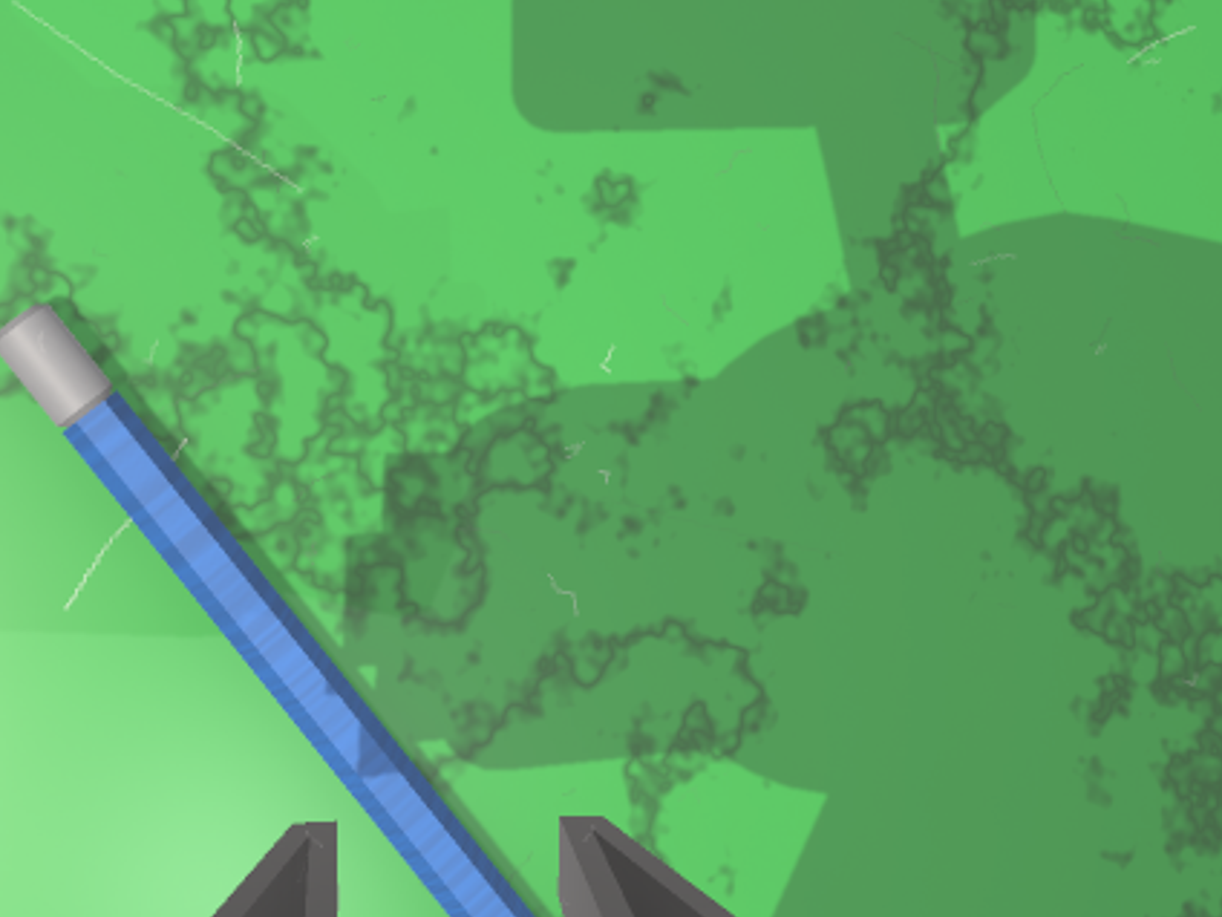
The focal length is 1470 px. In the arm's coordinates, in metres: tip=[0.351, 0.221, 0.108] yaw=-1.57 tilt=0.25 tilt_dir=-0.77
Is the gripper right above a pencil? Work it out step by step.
Pencil: at (301, 676)
Going straight down, the gripper lands at: (359, 753)
Gap right in the image: about -0.007 m
Gap up in the image: about 0.010 m
Image right, in the arm's axes = (cos(yaw), sin(yaw)) = (cos(-1.57), sin(-1.57)) = (0.001, -1.000)
Image up, in the arm's axes = (-sin(yaw), cos(yaw)) = (1.000, 0.001)
Move = gap right * image right + gap up * image up = -0.007 * (0.001, -1.000) + 0.010 * (1.000, 0.001) = (0.010, 0.007) m
Goal = tip + move = (0.351, 0.221) + (0.010, 0.007) = (0.361, 0.228) m
Distance to move = sqrt(0.010^2 + 0.007^2) = 0.012 m
Lined up (within 0.02 m)? 0.012 < 0.02, so yes
